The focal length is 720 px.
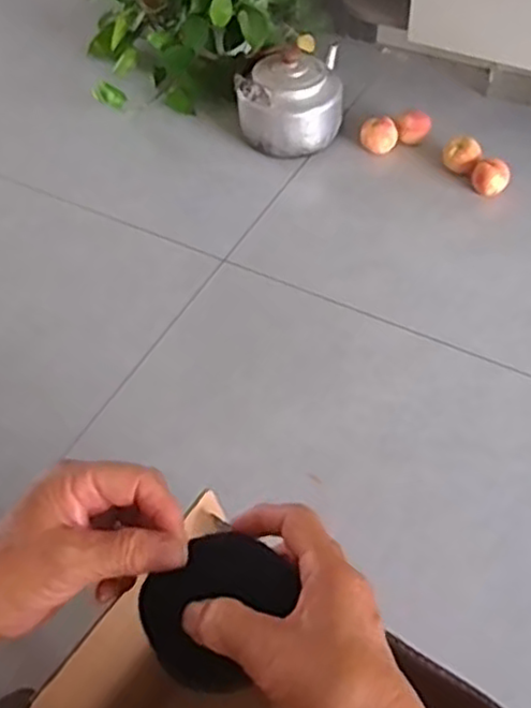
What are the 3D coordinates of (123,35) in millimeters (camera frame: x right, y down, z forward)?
(-292, -660, 1444)

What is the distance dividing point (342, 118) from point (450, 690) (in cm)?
103.1

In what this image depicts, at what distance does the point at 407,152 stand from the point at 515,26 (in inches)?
11.52

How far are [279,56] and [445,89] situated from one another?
40.0cm

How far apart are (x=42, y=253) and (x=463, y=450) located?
719 mm

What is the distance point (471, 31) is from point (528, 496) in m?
0.829

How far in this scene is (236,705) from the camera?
0.822 metres

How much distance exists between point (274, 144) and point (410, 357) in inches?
20.63

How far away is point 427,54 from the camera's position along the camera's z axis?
5.110 feet

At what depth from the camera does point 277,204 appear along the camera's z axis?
4.215 ft

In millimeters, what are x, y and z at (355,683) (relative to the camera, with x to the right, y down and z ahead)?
(39, 138, 324)

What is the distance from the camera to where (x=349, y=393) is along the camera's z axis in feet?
3.415

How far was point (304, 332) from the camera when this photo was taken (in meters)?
1.063

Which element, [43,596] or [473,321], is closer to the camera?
[43,596]

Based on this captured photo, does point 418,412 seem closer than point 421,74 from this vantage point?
Yes

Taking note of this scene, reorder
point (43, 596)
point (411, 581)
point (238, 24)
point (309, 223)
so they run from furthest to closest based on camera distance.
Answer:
1. point (238, 24)
2. point (309, 223)
3. point (411, 581)
4. point (43, 596)

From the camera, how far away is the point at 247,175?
52.30 inches

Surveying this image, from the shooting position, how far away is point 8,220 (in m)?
1.212

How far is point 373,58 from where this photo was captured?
1.563 m

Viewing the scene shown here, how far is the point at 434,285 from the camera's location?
1190mm

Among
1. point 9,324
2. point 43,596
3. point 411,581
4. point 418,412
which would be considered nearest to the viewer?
point 43,596

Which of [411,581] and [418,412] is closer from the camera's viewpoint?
[411,581]

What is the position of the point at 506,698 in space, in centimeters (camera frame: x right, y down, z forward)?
(26.0, 36.4, 81.2)
